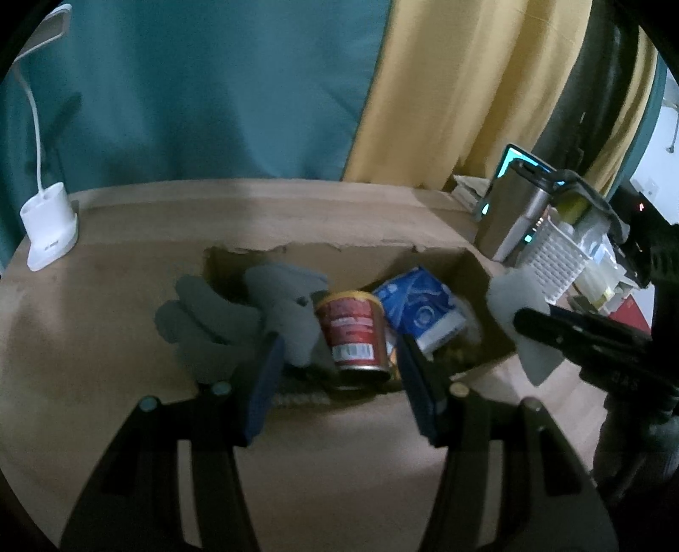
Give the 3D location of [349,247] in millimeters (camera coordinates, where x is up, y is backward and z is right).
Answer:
(22, -216, 9)

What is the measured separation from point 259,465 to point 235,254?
159 millimetres

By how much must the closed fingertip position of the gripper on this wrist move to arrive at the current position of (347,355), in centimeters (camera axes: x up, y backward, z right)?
(-1.8, -3.1, 0.6)

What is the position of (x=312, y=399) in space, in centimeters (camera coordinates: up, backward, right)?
(-7.2, -13.7, -1.4)

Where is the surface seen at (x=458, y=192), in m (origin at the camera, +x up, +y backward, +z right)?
(0.177, -0.505, 0.261)

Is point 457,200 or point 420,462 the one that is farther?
point 457,200

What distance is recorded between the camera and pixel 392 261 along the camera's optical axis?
0.237 m

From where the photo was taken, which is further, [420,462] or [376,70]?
[376,70]

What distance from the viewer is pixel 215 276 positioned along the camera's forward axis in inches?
7.46

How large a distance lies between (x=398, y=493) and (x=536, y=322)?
16.0 centimetres

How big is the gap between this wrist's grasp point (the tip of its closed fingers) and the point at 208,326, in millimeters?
76

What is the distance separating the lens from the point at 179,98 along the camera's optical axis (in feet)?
0.827

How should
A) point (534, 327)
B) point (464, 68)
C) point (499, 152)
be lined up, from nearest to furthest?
point (534, 327), point (464, 68), point (499, 152)

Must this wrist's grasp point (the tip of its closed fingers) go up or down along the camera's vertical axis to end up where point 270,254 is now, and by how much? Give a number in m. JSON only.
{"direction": "up", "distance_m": 0.050}

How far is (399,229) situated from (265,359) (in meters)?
0.326

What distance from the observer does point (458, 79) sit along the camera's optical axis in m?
0.295

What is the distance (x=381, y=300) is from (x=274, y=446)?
146 mm

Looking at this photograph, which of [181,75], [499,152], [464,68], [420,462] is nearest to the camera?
[420,462]

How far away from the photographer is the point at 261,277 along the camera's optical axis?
17.6 cm

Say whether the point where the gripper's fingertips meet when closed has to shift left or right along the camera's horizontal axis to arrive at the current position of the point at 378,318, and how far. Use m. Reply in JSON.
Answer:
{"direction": "right", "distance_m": 0.031}

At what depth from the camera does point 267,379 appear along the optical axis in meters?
0.089

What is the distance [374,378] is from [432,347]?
0.184ft

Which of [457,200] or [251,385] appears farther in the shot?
[457,200]

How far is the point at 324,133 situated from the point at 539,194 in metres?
0.343

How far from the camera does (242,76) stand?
0.856ft

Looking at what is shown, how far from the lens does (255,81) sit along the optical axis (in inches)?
10.76

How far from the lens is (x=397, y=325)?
0.659 feet
